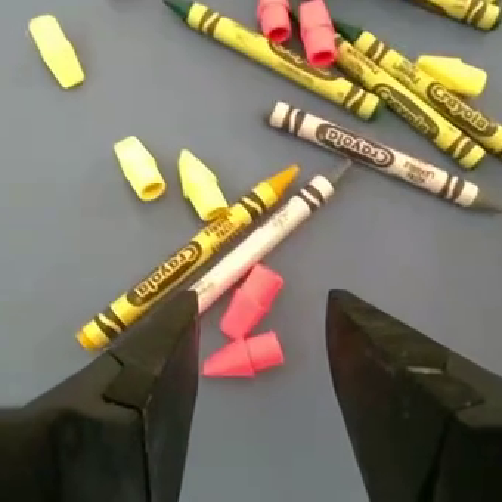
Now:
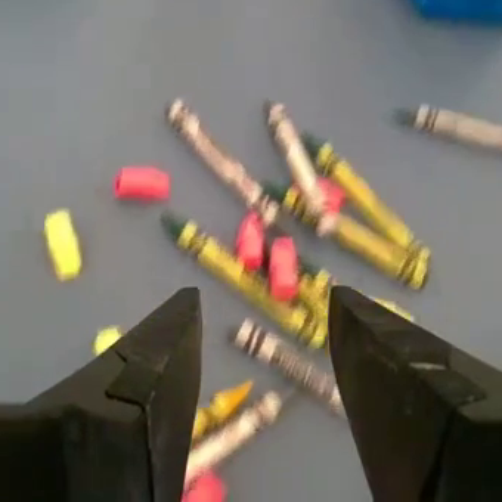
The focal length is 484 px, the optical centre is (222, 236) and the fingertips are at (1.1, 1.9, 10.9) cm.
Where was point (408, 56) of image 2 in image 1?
out of view
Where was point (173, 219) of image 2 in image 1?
out of view
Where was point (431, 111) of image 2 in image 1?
out of view
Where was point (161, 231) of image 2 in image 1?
[166, 12]
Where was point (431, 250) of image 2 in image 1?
out of view
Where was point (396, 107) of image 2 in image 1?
out of view
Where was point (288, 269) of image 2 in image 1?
[323, 36]
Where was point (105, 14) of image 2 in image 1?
out of view
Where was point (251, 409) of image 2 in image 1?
[298, 199]
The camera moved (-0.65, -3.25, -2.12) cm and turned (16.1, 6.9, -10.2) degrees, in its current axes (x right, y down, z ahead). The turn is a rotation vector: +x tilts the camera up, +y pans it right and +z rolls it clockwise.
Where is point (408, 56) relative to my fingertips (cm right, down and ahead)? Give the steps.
Match in image 1: out of view, so can't triangulate
Depth by eye ~ 31.4 cm
Right of the camera ~ 12.2 cm
Down from the camera ~ -11.8 cm
From the fingertips = (right, down, depth) - fingertips = (12.2, -11.8, 31.4) - (1.1, 1.9, 10.9) = (11.1, -13.7, 20.5) cm
Between the fingers? no
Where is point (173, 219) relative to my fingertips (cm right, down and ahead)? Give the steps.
Match in image 1: out of view, so can't triangulate
Depth by eye ~ 21.7 cm
Right of the camera = (x - centre x) * depth / focal length = (173 - 222) * 21.7 / 484 = -2.2 cm
Down from the camera = (y - centre y) * depth / focal length = (219 - 236) * 21.7 / 484 = -0.8 cm
From the fingertips = (right, down, depth) - fingertips = (-2.2, -0.8, 21.7) - (1.1, 1.9, 10.9) = (-3.3, -2.7, 10.8) cm
Between the fingers? no
